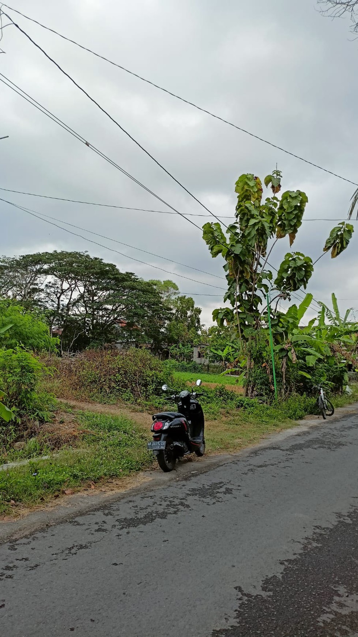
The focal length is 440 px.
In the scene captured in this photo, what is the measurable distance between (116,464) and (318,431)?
6129 millimetres

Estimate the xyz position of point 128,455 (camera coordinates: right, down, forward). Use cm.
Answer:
(-76, 208, 661)

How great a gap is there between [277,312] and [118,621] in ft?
37.6

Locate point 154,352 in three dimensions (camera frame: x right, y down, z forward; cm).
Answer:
(-231, 319, 4116)

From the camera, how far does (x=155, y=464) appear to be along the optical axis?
6.60 meters

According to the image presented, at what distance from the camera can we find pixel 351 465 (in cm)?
689

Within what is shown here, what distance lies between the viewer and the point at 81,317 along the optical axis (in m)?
34.9

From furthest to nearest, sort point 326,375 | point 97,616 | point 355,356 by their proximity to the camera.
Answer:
point 355,356 > point 326,375 > point 97,616

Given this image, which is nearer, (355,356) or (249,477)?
(249,477)

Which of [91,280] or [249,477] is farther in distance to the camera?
[91,280]

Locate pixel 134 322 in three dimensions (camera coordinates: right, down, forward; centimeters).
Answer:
(-361, 31, 3556)

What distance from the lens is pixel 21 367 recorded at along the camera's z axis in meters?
7.45

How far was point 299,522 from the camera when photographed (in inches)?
171

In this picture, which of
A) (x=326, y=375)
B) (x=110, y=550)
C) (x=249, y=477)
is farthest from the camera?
(x=326, y=375)

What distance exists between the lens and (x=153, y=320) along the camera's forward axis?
37.6 metres

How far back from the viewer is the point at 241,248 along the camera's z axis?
12.8 metres

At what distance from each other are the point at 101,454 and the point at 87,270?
29585 millimetres

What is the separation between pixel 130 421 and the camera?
9109 millimetres

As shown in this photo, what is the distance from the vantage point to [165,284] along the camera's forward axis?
46500 mm

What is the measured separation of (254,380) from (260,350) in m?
0.98

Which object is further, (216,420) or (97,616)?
(216,420)

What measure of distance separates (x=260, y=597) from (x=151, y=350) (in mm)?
37335

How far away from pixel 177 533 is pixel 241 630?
1.47m
